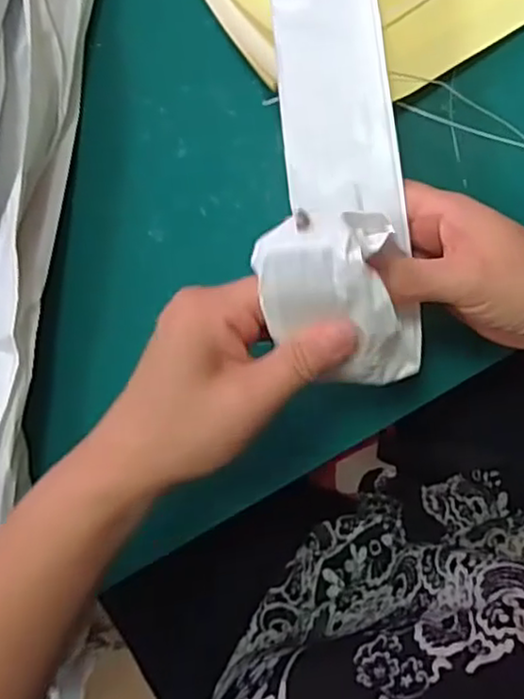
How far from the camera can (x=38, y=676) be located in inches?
12.53

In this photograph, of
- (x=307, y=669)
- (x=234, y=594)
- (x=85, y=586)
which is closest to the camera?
(x=307, y=669)

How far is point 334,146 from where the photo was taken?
32.7cm

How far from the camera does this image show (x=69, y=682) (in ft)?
3.531

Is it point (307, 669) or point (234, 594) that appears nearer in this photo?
point (307, 669)

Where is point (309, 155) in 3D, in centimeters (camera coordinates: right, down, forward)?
(2.4, -9.9, 33.2)

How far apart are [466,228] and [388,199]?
0.042m

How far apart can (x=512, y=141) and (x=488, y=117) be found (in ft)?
0.067

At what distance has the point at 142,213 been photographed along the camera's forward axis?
1.355 ft

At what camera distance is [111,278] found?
41.7cm

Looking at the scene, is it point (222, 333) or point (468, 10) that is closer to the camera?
point (222, 333)

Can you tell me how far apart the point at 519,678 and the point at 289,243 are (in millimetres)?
168

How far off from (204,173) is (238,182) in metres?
0.021

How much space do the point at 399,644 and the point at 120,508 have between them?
119 millimetres

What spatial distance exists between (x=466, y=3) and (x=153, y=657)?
507 millimetres

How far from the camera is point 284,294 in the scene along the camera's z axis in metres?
0.275

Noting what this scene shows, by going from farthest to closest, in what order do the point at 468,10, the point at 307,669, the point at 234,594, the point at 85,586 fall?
the point at 234,594 > the point at 468,10 > the point at 85,586 > the point at 307,669

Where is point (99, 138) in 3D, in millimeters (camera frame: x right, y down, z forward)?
(-97, -130, 414)

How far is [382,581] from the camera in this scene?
1.161 ft

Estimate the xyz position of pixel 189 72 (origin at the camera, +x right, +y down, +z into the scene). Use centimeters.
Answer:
(-4.4, -16.9, 40.1)

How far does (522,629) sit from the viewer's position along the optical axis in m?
0.246

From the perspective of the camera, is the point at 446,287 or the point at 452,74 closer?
the point at 446,287

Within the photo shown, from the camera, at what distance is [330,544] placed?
47.0 centimetres
